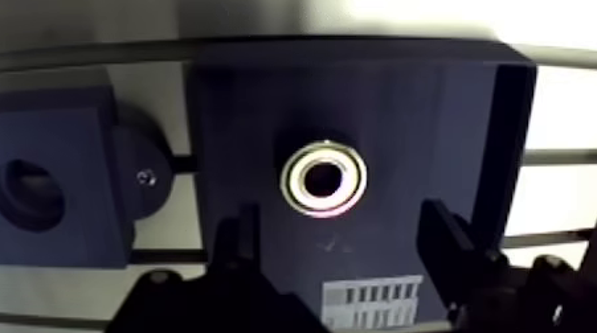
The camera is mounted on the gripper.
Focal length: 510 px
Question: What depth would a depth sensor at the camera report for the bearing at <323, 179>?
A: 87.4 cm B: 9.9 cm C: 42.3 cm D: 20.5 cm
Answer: D

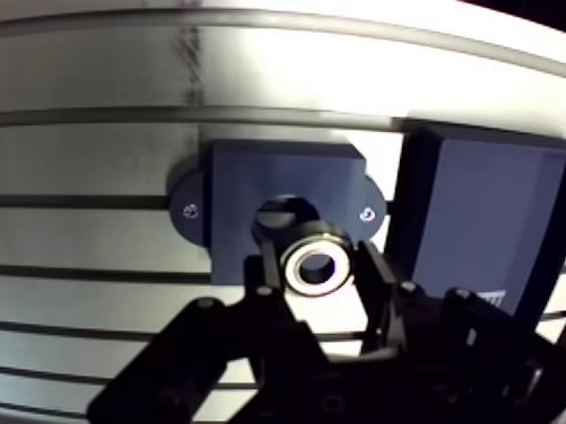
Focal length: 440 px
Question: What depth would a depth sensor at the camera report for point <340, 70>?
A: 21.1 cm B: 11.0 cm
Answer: A

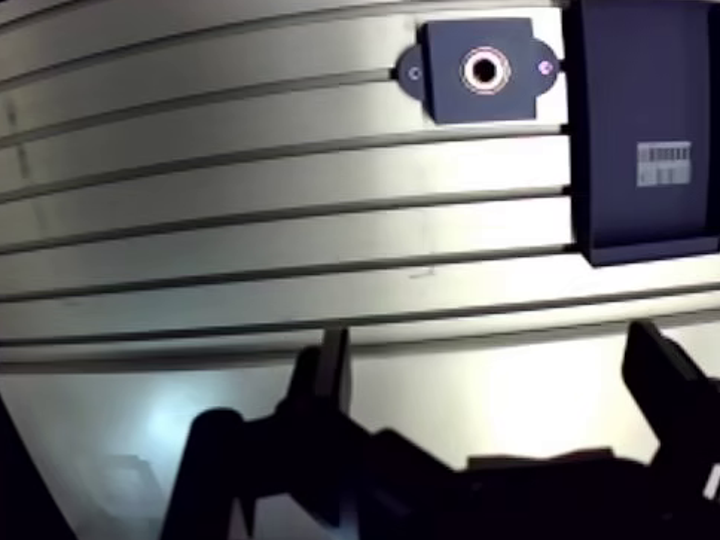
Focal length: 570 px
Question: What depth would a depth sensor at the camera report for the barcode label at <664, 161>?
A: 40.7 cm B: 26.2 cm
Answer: A

